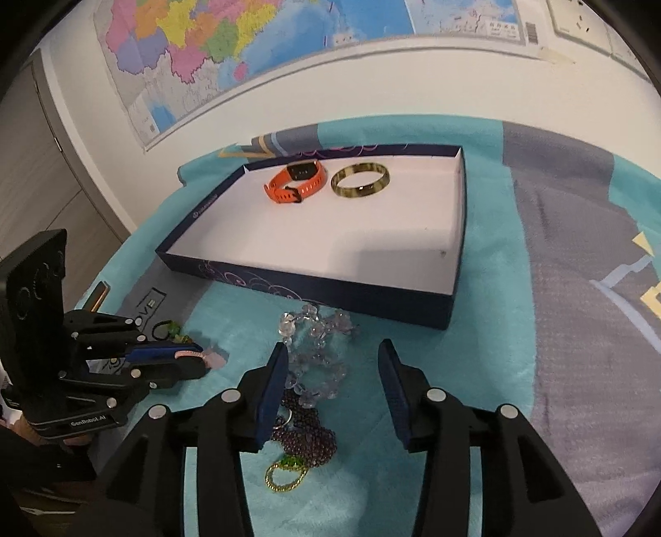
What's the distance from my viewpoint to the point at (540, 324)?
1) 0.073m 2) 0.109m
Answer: 2
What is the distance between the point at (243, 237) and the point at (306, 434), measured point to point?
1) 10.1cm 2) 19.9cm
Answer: 2
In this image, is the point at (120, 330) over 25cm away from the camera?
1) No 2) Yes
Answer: 1
